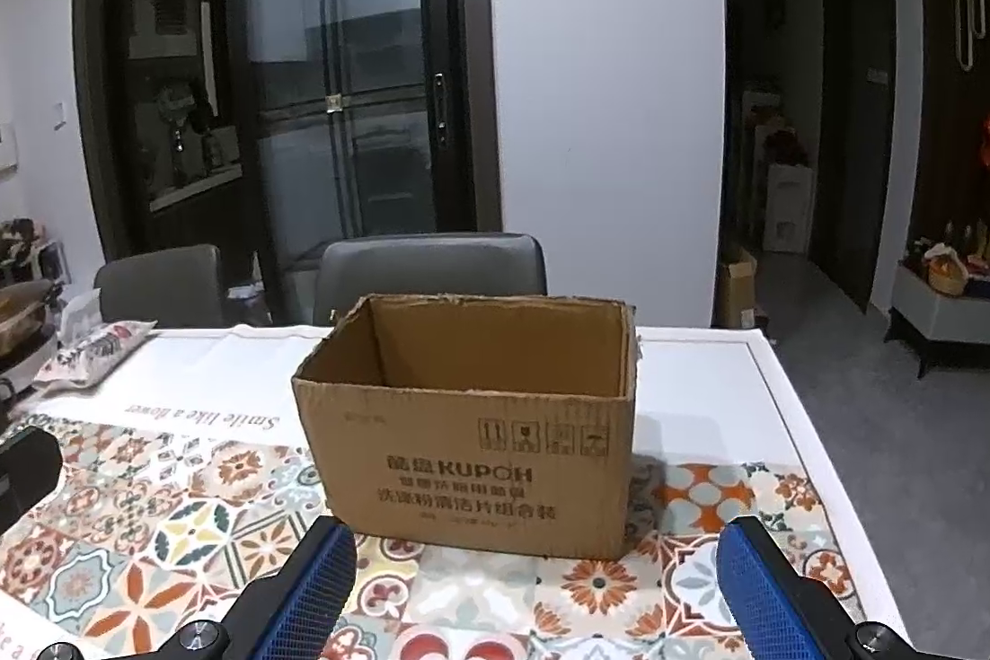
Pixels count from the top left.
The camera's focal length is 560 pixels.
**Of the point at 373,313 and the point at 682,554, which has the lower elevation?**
point at 682,554

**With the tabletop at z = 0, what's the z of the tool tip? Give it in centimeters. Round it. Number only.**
23

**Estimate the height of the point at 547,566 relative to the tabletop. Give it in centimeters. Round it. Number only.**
0

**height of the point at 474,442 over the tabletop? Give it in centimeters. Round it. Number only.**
11

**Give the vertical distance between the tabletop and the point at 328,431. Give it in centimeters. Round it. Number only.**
11

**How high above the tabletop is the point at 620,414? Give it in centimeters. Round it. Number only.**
14

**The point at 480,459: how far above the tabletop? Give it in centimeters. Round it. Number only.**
10

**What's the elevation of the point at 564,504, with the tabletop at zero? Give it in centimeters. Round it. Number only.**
6

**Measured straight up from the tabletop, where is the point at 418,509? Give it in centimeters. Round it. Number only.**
4

